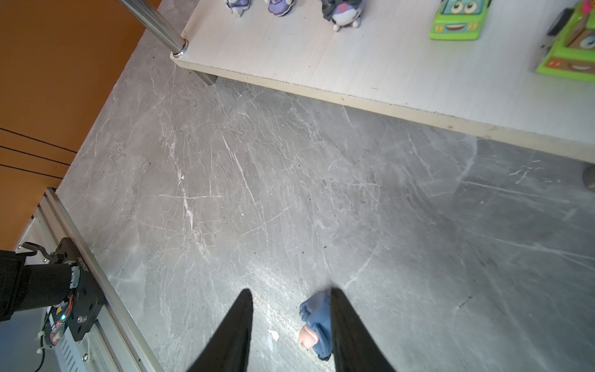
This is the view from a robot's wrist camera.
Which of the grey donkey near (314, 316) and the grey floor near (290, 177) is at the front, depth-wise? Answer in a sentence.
Of the grey donkey near (314, 316) and the grey floor near (290, 177), nearest the camera position is the grey donkey.
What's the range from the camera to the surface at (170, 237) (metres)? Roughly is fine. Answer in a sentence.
The camera is separated from the surface at (170, 237) by 0.31 m.
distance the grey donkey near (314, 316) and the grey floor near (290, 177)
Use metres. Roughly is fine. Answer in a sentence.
The 3D distance between the grey donkey near (314, 316) and the grey floor near (290, 177) comes to 0.14 m.
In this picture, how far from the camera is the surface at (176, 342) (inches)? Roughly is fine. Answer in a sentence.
The camera sees the surface at (176, 342) at a depth of 10 in.
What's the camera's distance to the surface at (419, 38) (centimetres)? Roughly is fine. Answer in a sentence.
The estimated depth of the surface at (419, 38) from the camera is 17 cm.
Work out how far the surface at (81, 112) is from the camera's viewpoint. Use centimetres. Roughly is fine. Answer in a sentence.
Relative to the camera, the surface at (81, 112) sits at a depth of 53 cm.
